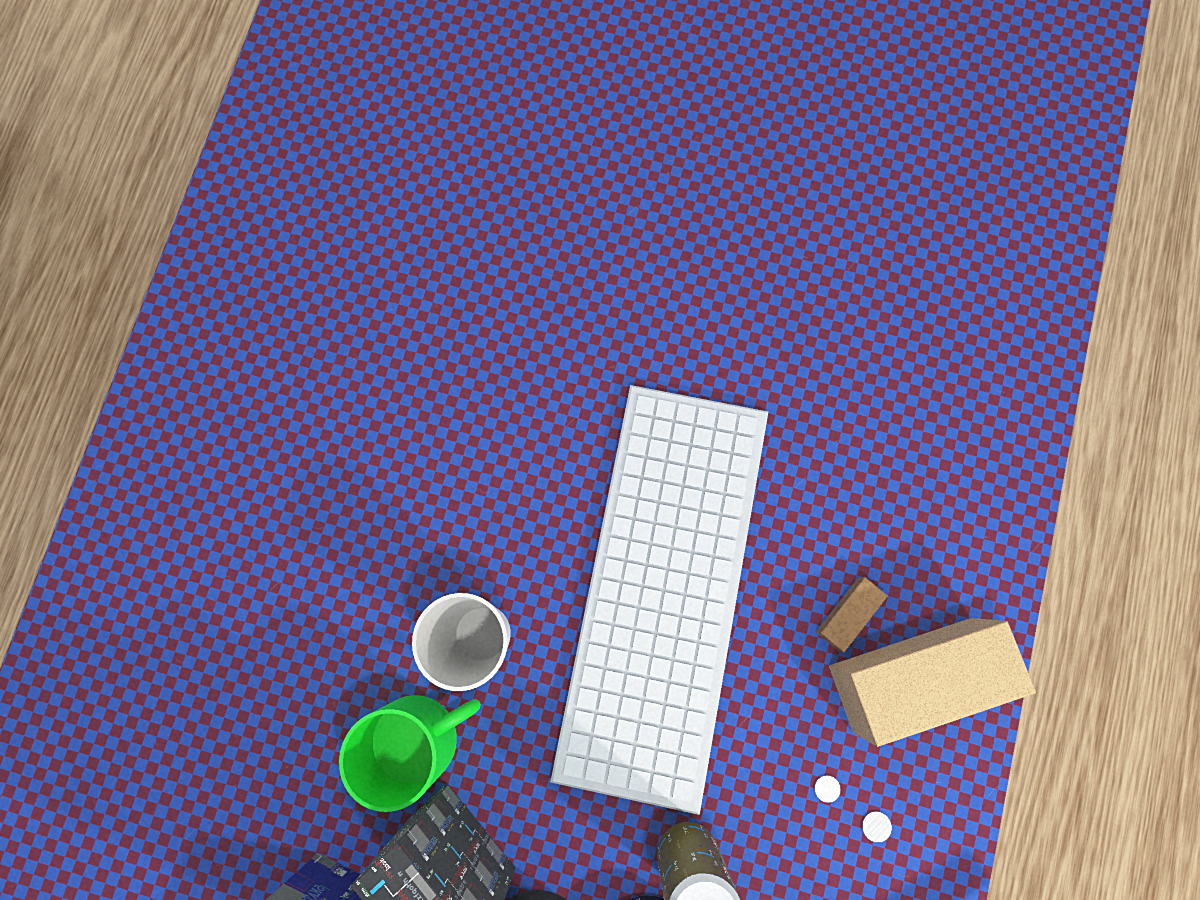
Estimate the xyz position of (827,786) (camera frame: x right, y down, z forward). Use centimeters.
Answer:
(19.7, 29.1, 69.1)

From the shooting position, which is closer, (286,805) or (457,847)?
(457,847)

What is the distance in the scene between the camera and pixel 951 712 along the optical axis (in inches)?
25.08

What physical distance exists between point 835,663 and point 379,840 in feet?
1.402

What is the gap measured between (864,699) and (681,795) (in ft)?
0.573

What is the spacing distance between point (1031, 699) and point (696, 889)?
1114 mm

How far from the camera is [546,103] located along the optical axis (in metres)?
0.807

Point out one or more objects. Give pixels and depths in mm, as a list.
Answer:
- keyboard (661, 601): 708 mm

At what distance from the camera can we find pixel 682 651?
0.698 m

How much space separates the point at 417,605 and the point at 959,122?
2.320 feet

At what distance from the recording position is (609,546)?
714mm

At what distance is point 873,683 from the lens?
64.2 cm

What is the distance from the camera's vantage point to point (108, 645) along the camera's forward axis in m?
0.723

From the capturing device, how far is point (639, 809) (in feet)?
2.271

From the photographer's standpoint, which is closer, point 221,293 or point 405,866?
point 405,866

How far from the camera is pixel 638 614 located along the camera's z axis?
27.82 inches

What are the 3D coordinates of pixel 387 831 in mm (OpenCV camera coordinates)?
(-184, 331, 692)

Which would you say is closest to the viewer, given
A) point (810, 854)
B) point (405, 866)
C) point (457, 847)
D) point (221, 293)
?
point (405, 866)
